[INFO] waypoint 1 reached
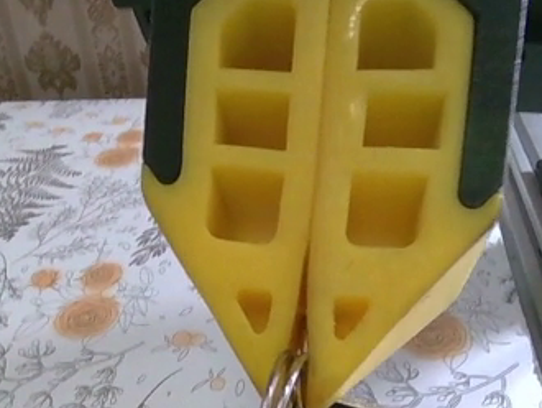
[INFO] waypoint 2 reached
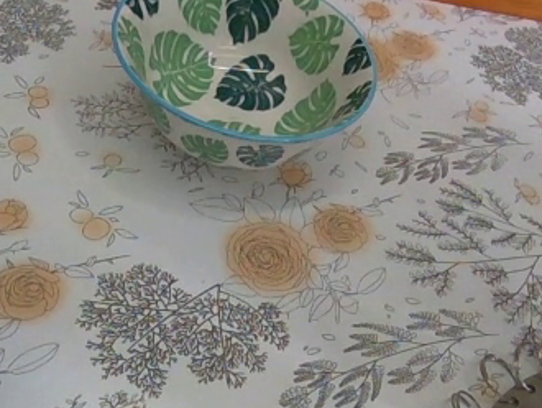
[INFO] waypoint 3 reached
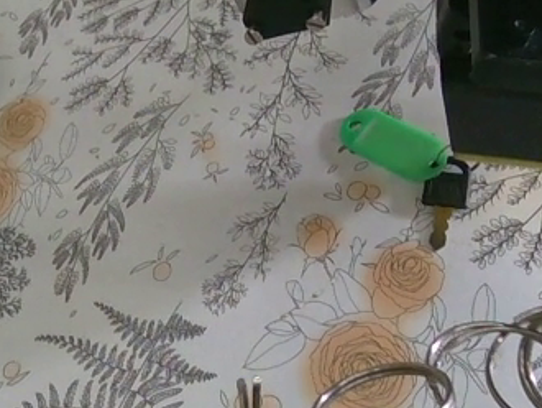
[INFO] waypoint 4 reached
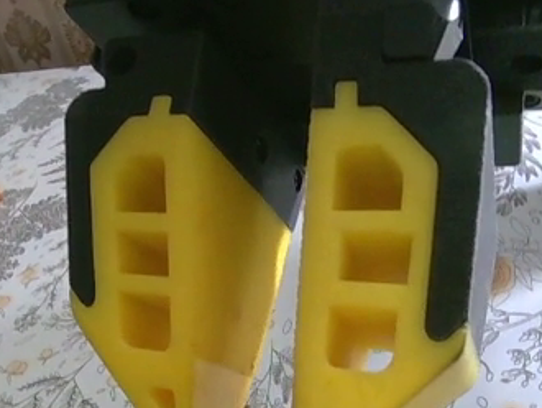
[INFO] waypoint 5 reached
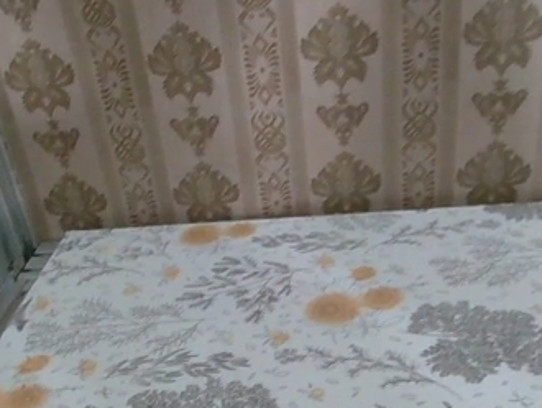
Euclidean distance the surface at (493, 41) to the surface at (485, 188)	14.1 centimetres
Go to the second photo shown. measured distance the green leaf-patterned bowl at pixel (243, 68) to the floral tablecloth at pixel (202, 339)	15.9 centimetres
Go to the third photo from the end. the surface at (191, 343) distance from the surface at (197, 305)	1.6 centimetres
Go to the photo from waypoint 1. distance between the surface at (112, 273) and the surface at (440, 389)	21.9 centimetres
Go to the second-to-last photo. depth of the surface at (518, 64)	12.2 centimetres
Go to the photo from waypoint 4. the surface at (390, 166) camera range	9.6 centimetres
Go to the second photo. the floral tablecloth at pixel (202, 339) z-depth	25.7 centimetres
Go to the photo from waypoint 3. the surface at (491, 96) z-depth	18.7 centimetres
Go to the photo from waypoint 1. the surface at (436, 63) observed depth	9.1 centimetres
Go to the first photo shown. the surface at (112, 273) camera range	41.6 centimetres
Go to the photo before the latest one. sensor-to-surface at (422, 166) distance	9.3 centimetres
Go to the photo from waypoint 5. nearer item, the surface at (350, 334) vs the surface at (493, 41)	The surface at (350, 334)
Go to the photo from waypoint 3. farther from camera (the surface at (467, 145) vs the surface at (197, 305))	The surface at (197, 305)
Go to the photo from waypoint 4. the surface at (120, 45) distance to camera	12.1 centimetres
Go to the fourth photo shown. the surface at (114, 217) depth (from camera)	11.2 centimetres
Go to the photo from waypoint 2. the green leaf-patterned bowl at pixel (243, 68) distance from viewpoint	35.1 centimetres
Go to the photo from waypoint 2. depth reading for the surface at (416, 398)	26.1 centimetres
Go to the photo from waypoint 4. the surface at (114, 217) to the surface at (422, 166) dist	5.3 centimetres
